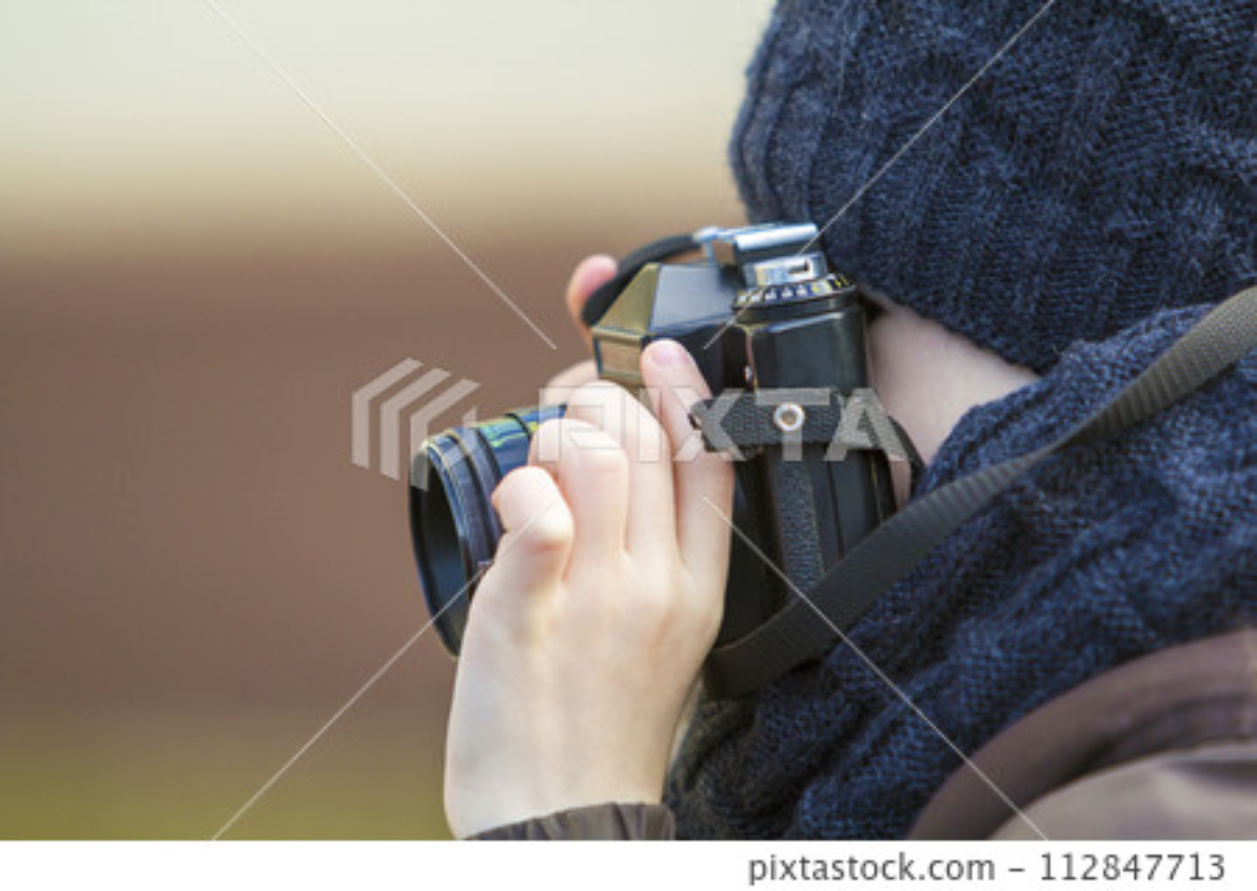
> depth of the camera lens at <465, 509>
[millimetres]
512
